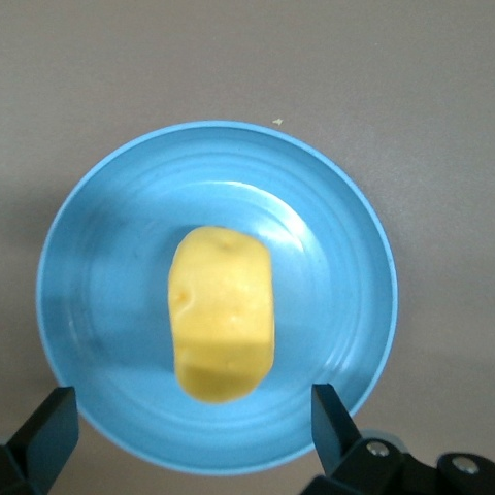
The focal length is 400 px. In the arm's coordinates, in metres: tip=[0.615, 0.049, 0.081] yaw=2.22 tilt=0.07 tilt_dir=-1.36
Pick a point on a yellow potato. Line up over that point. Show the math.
Yellow potato: at (220, 277)
Spot straight below the gripper: (202, 365)
Gap right in the picture ≈ 0.010 m
Gap up in the picture ≈ 0.043 m
Picture right, in the arm's axes = (cos(yaw), sin(yaw)) = (cos(2.22), sin(2.22)) = (-0.605, 0.797)
Picture up, in the arm's axes = (-sin(yaw), cos(yaw)) = (-0.797, -0.605)
Move = gap right * picture right + gap up * picture up = 0.010 * (-0.605, 0.797) + 0.043 * (-0.797, -0.605) = (-0.040, -0.018) m
Target = tip + move = (0.615, 0.049) + (-0.040, -0.018) = (0.575, 0.031) m
Distance to move = sqrt((-0.040)^2 + (-0.018)^2) = 0.044 m
Lined up before the move (within 0.02 m)? 0.044 >= 0.02, so no
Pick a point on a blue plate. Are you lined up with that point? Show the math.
Blue plate: at (244, 177)
Spot straight below the gripper: (202, 365)
Gap right in the picture ≈ 0.022 m
Gap up in the picture ≈ 0.094 m
Picture right, in the arm's axes = (cos(yaw), sin(yaw)) = (cos(2.22), sin(2.22)) = (-0.605, 0.797)
Picture up, in the arm's axes = (-sin(yaw), cos(yaw)) = (-0.797, -0.605)
Move = gap right * picture right + gap up * picture up = 0.022 * (-0.605, 0.797) + 0.094 * (-0.797, -0.605) = (-0.088, -0.039) m
Target = tip + move = (0.615, 0.049) + (-0.088, -0.039) = (0.527, 0.010) m
Distance to move = sqrt((-0.088)^2 + (-0.039)^2) = 0.096 m
Lined up (within 0.02 m)? 0.096 >= 0.02, so no
